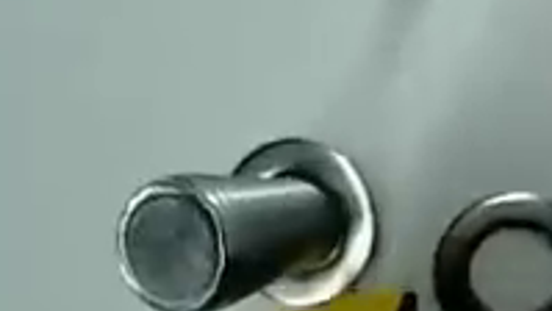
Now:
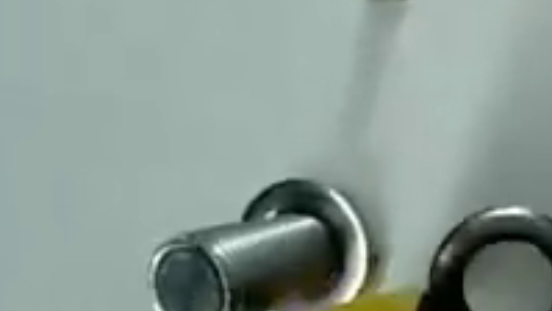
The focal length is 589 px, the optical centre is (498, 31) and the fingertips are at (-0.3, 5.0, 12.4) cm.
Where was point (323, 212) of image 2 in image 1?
[325, 180]
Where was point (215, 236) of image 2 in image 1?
[211, 184]
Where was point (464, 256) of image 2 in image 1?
[472, 241]
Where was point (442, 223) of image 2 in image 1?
[449, 206]
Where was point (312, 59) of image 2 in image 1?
[333, 8]
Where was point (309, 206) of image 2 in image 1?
[311, 172]
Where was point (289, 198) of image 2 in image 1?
[290, 160]
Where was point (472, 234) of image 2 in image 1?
[481, 218]
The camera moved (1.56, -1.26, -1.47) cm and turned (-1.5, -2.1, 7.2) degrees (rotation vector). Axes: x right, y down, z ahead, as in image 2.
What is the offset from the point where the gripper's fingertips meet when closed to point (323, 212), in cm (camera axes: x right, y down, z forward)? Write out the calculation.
In image 1: (325, 180)
Lens distortion: too large to triangulate
Estimated depth ~ 14.1 cm
Right of the camera ~ -4.5 cm
Down from the camera ~ 4.6 cm
From the fingertips = (right, down, depth) - fingertips = (-4.5, 4.6, 14.1) - (-0.3, 5.0, 12.4) = (-4.2, -0.4, 1.7) cm
If I closed now, would that point be between the fingertips? no
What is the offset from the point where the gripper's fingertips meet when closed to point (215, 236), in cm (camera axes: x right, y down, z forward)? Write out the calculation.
In image 1: (211, 184)
Lens distortion: too large to triangulate
Estimated depth ~ 9.3 cm
Right of the camera ~ -5.1 cm
Down from the camera ~ 3.7 cm
From the fingertips = (right, down, depth) - fingertips = (-5.1, 3.7, 9.3) - (-0.3, 5.0, 12.4) = (-4.8, -1.3, -3.1) cm
If I closed now, would that point be between the fingertips? maybe
